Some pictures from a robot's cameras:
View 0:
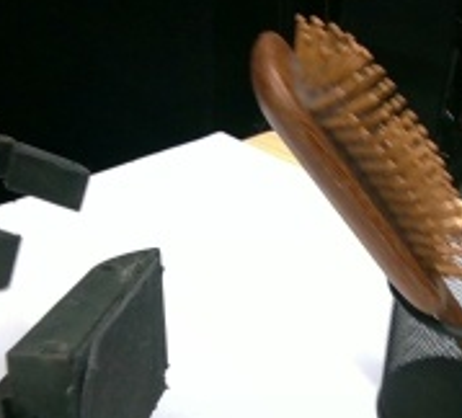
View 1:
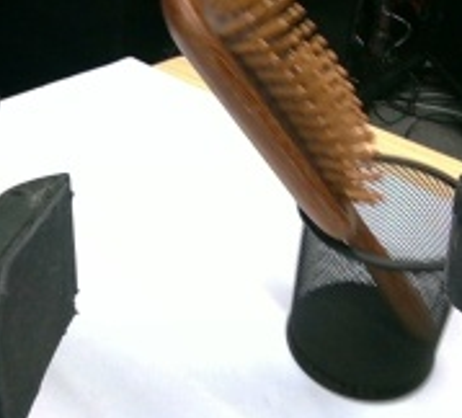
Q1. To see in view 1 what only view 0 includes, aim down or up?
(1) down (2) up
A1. (2) up

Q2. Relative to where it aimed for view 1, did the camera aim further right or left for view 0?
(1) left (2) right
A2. (1) left

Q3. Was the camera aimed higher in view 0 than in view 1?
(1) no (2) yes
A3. (2) yes

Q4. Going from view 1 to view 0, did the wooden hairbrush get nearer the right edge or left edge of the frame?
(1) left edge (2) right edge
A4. (2) right edge

